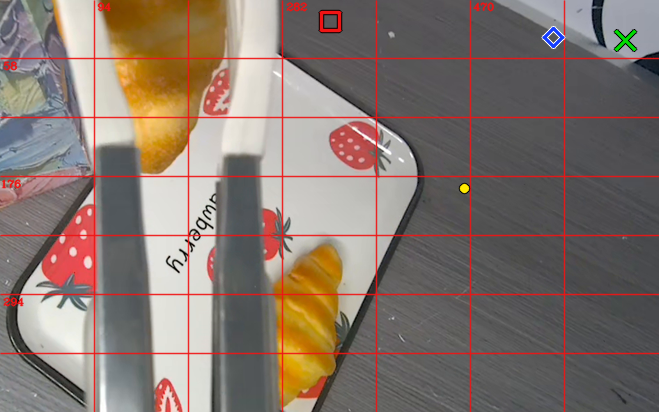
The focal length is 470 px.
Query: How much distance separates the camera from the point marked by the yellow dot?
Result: 0.532 meters
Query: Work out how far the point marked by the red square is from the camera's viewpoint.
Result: 0.518 meters
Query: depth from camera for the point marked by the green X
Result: 0.607 meters
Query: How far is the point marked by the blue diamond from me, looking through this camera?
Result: 0.618 meters
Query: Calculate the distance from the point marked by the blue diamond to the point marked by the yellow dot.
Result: 0.219 meters
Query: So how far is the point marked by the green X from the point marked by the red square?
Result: 0.322 meters
